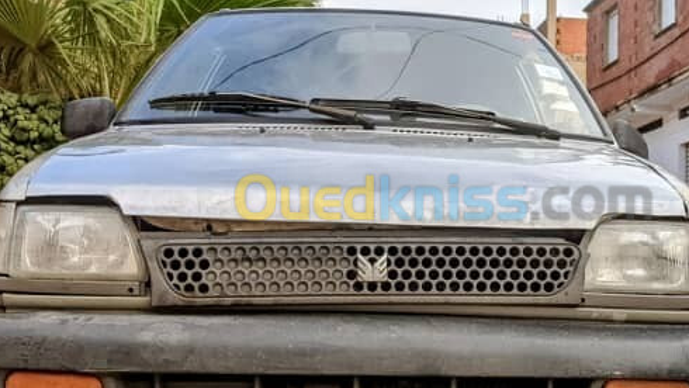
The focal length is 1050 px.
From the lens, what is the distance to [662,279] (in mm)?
2389

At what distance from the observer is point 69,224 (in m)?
2.44

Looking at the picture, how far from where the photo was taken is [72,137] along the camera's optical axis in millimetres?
3406

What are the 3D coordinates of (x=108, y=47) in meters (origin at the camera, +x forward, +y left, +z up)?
(8.61, 1.87, 1.17)

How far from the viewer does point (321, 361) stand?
2222mm

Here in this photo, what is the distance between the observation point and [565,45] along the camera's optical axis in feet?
144

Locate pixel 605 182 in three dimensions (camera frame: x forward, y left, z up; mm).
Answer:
(2470, -624, 29)

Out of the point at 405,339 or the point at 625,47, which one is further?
the point at 625,47

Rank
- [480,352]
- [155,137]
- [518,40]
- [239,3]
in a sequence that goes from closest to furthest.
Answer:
[480,352] → [155,137] → [518,40] → [239,3]

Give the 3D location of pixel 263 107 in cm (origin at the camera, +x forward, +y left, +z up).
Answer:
(313, 24, 25)

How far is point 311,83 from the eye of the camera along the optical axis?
3366 mm

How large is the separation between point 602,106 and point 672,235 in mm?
25930

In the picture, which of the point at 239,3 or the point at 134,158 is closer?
the point at 134,158

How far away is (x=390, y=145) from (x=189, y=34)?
1.38m

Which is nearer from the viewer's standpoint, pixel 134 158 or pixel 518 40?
pixel 134 158

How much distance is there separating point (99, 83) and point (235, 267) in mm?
6807

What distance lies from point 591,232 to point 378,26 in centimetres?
153

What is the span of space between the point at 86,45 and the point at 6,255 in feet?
21.5

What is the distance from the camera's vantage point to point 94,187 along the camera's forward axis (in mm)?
2446

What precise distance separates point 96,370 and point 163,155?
55 centimetres

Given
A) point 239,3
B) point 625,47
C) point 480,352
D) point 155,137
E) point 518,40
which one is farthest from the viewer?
point 625,47

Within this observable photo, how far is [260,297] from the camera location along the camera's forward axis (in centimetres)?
234

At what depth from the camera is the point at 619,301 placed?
236 cm
